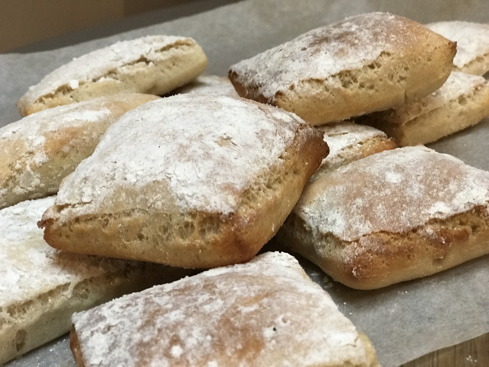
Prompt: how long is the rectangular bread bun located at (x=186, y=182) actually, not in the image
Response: 10 cm

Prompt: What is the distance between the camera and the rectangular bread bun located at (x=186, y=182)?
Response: 23 cm

